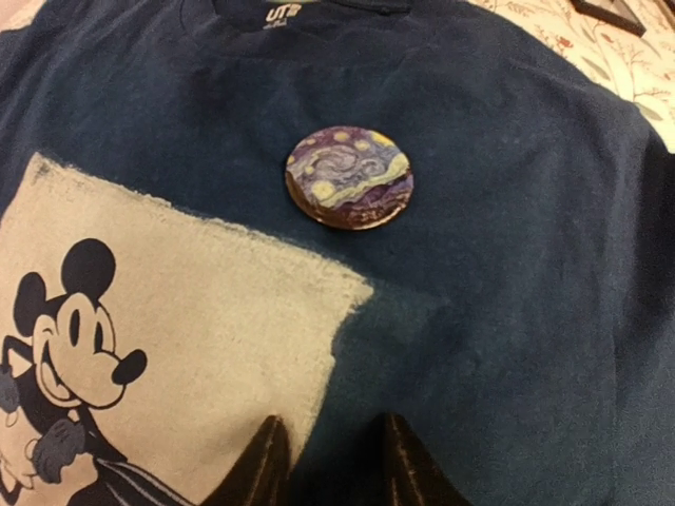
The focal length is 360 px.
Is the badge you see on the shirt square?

No, the badge is round.

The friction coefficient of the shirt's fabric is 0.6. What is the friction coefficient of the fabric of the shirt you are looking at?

0.6

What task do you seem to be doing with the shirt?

Possibly folding or handling it

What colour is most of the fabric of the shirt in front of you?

Dark blue

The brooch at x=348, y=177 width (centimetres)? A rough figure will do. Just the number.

4

